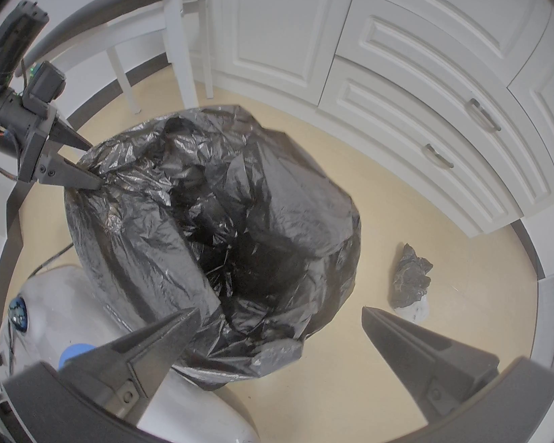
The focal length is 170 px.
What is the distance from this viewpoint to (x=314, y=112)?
1.756 feet

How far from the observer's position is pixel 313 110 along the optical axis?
0.531 m

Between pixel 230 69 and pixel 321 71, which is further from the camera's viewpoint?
pixel 230 69

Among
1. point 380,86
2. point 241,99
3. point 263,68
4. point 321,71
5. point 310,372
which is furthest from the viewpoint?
point 241,99

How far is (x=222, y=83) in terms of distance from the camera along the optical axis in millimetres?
609

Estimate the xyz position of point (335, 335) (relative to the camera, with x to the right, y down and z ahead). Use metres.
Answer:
(0.131, 0.252, 0.334)

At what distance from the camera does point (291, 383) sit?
11.20 inches

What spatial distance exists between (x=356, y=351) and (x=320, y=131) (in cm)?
67.4

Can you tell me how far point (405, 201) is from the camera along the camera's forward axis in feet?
1.658

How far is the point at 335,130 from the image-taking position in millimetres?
550

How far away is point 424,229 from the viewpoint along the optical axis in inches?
18.63

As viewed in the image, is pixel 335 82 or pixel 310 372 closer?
pixel 310 372

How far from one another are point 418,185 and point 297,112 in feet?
1.670

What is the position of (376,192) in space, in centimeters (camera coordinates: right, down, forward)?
(31.3, -9.1, 50.2)

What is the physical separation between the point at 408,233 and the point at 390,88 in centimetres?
41.5

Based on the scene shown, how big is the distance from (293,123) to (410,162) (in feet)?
1.383

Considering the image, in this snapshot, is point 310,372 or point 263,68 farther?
point 263,68

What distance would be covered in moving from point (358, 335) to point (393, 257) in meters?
0.231

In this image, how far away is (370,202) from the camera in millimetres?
485

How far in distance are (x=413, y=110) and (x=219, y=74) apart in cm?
71.2

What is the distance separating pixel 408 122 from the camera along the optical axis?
376 millimetres

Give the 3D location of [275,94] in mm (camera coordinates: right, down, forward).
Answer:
(-6, -459, 549)

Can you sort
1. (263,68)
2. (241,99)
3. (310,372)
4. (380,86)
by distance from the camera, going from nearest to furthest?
(310,372) → (380,86) → (263,68) → (241,99)
